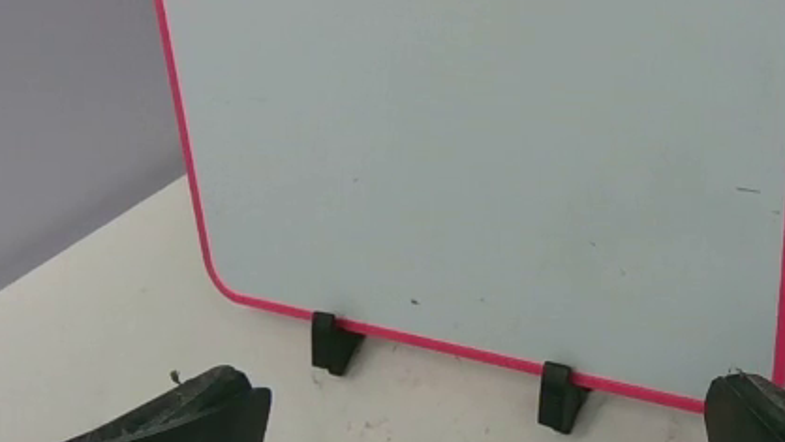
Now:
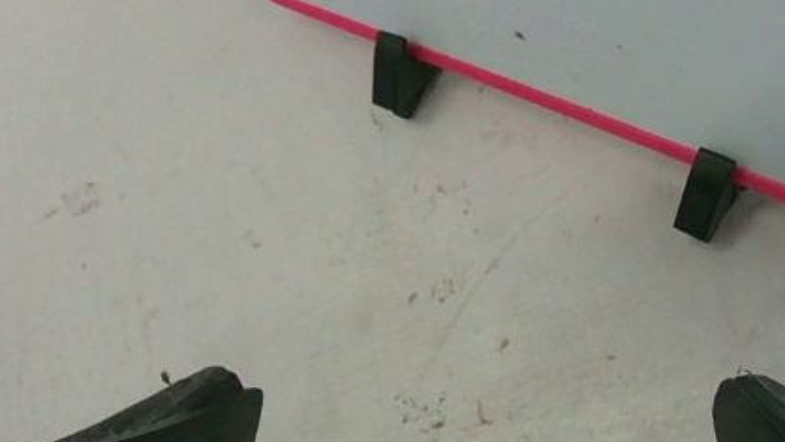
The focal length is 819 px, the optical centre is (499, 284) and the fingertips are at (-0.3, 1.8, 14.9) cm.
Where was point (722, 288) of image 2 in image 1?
out of view
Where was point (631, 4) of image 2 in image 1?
[485, 270]
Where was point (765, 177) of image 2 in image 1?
[594, 376]
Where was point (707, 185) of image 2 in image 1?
[555, 388]
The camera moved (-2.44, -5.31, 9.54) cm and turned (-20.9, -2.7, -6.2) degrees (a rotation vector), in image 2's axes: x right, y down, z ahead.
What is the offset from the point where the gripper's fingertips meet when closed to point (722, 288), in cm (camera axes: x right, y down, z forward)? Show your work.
In image 1: out of view, so can't triangulate
Estimated depth ≈ 29.4 cm
Right of the camera = (x - centre x) · depth / focal length = (722 - 499) · 29.4 / 819 = 8.0 cm
Down from the camera = (y - centre y) · depth / focal length = (288 - 284) · 29.4 / 819 = 0.1 cm
Offset = (right, down, depth) - fingertips = (8.0, 0.1, 29.4) - (-0.3, 1.8, 14.9) = (8.3, -1.7, 14.5) cm
Between the fingers? no
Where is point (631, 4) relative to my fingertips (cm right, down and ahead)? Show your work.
In image 1: (485, 270)
Lens distortion: small
Corrected for the turn = (485, 270) rotated by (20.9, 2.7, 6.2) degrees = (543, -44)
Parallax in x = 543 - 631 = -88 px
Pixels from centre = 543 - 499 = 44 px
Depth = (focal length · move right - pixels from centre · move ahead) / parallax = (819 · (-2.44) - 44 · 9.54) / (-88) = (-1998.36 - 419.76) / (-88) = -2418.12 / (-88) = 27.5 cm
Right of the camera = (x - centre x) · depth / focal length = (631 - 499) · 27.5 / 819 = 4.4 cm
Down from the camera = (y - centre y) · depth / focal length = (4 - 284) · 27.5 / 819 = -9.4 cm
Offset = (right, down, depth) - fingertips = (4.4, -9.4, 27.5) - (-0.3, 1.8, 14.9) = (4.7, -11.2, 12.6) cm
Between the fingers? no
